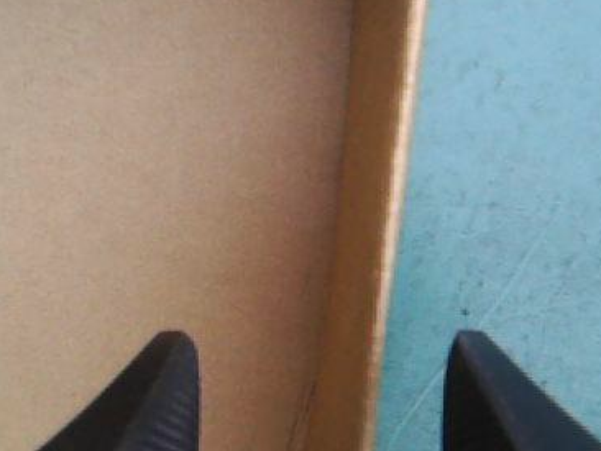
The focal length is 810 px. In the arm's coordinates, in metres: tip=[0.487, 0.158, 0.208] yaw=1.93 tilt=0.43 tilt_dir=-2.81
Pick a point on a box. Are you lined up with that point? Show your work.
Box: pixel (100, 59)
Spot straight below the gripper: (306, 310)
Gap right in the picture ≈ -0.062 m
Gap up in the picture ≈ 0.073 m
Picture right, in the arm's axes = (cos(yaw), sin(yaw)) = (cos(1.93), sin(1.93)) = (-0.352, 0.936)
Picture up, in the arm's axes = (-sin(yaw), cos(yaw)) = (-0.936, -0.352)
Move = gap right · picture right + gap up · picture up = -0.062 · (-0.352, 0.936) + 0.073 · (-0.936, -0.352) = (-0.047, -0.084) m
Goal = tip + move = (0.487, 0.158) + (-0.047, -0.084) = (0.440, 0.074) m
Distance to move = √((-0.047)² + (-0.084)²) = 0.096 m
Lined up (within 0.02 m)? 0.096 ≥ 0.02, so no
